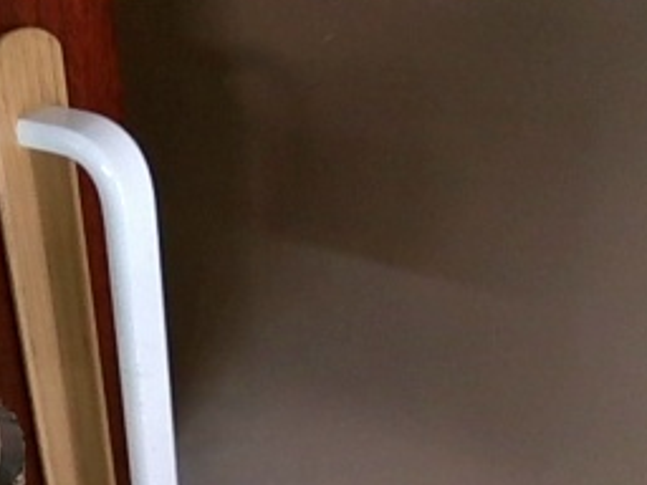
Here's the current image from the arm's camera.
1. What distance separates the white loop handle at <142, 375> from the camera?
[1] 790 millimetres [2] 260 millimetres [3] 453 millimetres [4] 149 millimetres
[2]
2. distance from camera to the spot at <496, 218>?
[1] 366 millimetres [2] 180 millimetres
[1]
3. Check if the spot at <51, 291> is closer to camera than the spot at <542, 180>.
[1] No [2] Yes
[2]
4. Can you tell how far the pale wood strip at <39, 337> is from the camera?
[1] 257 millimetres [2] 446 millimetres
[1]
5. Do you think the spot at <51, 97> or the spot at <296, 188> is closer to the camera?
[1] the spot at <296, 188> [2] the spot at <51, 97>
[2]
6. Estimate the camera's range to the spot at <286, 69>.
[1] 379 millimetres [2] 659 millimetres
[1]
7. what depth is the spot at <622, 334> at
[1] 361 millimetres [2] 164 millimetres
[1]
